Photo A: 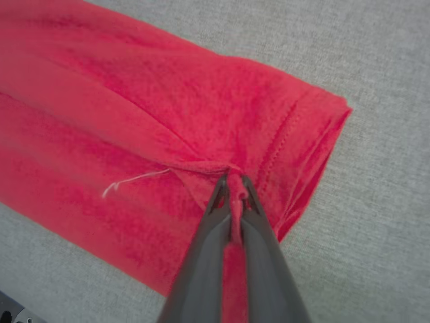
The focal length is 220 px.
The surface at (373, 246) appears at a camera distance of 0.10 m.
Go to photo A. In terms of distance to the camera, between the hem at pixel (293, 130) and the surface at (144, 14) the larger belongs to the surface at (144, 14).
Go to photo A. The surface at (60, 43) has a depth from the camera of 0.14 m.
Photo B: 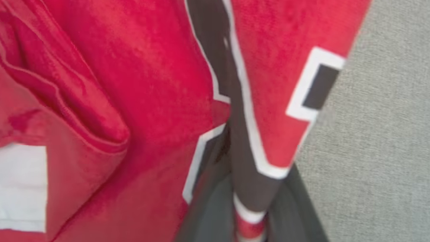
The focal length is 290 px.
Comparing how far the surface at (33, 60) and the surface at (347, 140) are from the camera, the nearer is the surface at (33, 60).
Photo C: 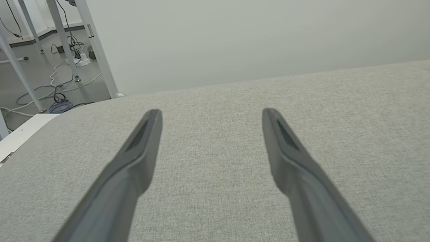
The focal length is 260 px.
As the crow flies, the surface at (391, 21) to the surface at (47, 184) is 0.79 m.
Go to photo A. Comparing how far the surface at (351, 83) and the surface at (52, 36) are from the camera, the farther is the surface at (52, 36).
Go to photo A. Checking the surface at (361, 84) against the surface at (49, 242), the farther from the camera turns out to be the surface at (49, 242).
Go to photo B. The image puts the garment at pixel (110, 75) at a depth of 0.16 m.
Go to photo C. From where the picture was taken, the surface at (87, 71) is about 1.71 m away.
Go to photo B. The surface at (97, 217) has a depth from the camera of 0.17 m.
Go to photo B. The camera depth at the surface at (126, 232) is 0.18 m.
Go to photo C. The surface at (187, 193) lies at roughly 0.26 m from the camera.
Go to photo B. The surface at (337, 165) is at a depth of 0.21 m.
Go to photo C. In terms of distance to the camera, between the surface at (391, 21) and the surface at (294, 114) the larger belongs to the surface at (391, 21).
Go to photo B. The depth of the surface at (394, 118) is 0.22 m.
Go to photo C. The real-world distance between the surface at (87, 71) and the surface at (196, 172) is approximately 1.72 m.
